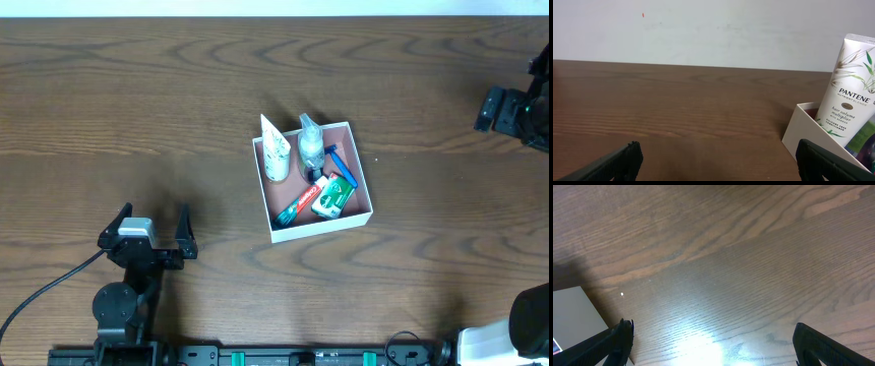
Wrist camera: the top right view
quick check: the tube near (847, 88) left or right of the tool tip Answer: right
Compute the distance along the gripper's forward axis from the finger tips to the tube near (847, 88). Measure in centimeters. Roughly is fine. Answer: about 12 centimeters
